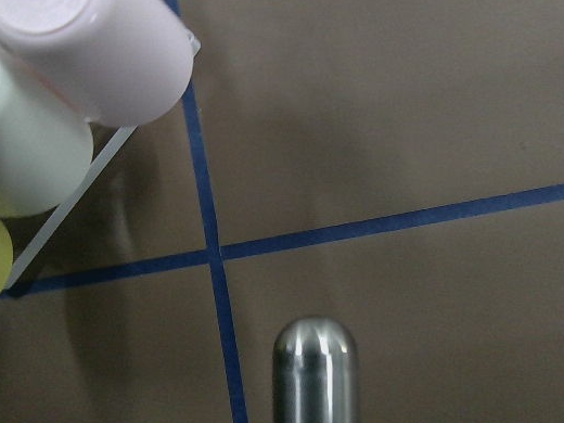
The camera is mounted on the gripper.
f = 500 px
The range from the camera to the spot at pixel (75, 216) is 36 centimeters.
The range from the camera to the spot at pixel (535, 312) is 30 centimeters.
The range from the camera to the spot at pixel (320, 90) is 34 centimeters.
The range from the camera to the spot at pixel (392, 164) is 32 centimeters.
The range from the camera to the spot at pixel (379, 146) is 33 centimeters.
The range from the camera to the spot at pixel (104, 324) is 34 centimeters.
